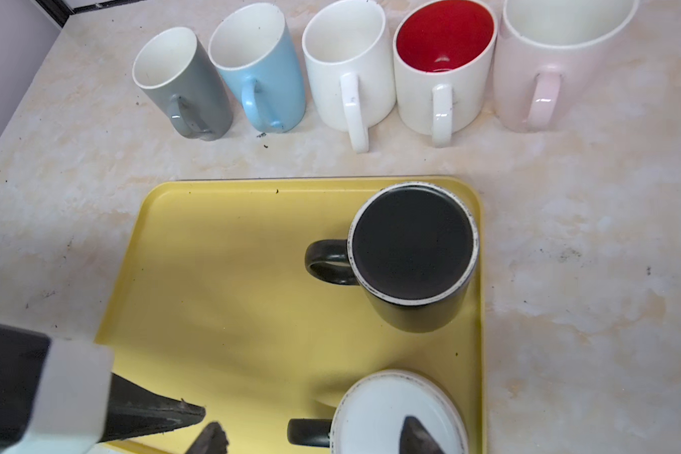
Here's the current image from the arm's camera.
Which direction in the camera image, left or right, would you advise sending the gripper so it ends up farther from the blue mug @ column 272, row 82?
A. left
B. right
B. right

Sorting the image centre and the yellow tray @ column 225, row 329 by x descending, which comes first, the centre or the object?
A. the object
B. the centre
B. the centre

When a scanner sweeps this picture from top to bottom, does it reach the white mug @ column 346, row 40 earlier than the black handle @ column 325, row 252?
A. no
B. yes
B. yes

